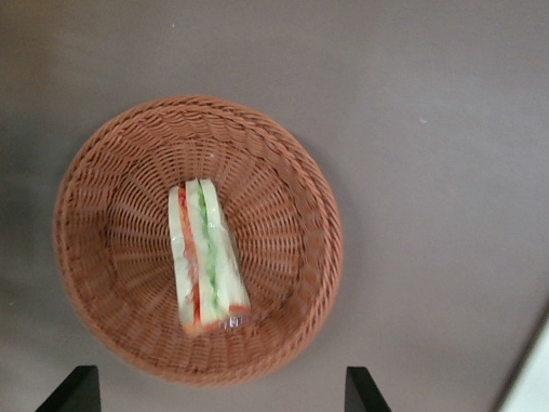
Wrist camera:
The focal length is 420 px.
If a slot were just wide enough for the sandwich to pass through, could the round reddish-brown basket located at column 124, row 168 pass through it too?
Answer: no
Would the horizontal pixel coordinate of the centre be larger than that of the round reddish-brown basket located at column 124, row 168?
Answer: yes
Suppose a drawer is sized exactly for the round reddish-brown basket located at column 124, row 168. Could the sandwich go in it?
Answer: yes
